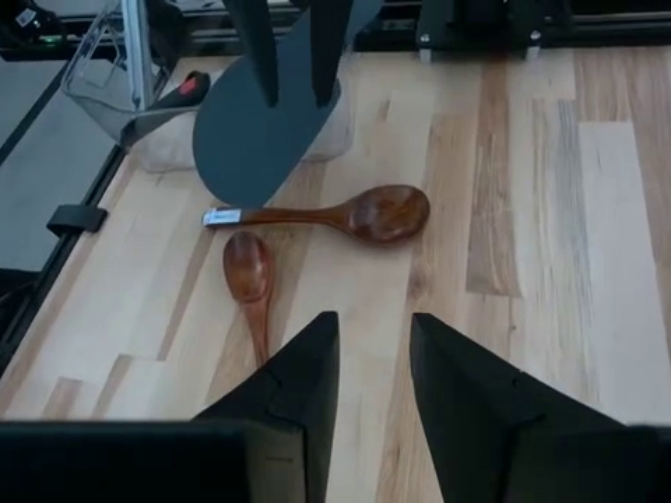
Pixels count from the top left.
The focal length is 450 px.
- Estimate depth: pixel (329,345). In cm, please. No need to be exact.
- 8 cm
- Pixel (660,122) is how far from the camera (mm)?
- 397 mm
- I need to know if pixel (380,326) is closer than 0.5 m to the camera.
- yes
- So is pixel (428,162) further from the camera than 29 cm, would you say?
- yes
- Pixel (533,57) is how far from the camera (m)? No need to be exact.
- 0.47 m
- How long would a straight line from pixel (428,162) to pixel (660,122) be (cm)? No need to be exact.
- 20 cm
